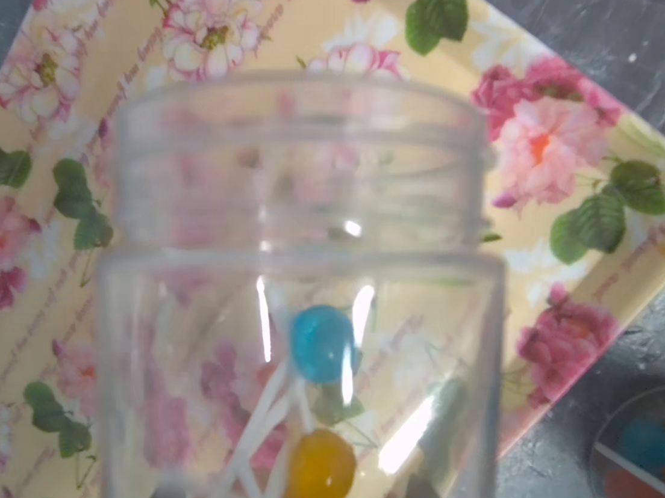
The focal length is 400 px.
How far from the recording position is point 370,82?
141 mm

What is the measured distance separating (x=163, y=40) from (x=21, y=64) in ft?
0.176

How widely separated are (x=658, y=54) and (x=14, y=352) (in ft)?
0.838

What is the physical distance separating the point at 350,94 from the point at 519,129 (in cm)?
5.5

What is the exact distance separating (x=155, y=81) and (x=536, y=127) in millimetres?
132

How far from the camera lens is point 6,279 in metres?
0.157

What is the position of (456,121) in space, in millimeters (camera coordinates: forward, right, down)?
(140, 40, -39)

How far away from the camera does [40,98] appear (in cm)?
15.0

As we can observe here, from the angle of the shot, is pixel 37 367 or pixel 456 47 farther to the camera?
pixel 37 367

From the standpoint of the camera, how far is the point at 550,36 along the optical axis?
14.0 centimetres

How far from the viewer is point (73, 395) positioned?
156 mm

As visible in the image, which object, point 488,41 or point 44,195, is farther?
point 44,195

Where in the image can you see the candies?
(322, 477)

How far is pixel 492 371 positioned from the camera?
14.3 cm

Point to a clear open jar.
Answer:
(301, 303)

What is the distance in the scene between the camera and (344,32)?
141 mm

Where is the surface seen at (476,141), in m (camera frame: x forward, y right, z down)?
(0.140, 0.046, -0.032)

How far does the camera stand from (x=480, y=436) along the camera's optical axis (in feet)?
0.472
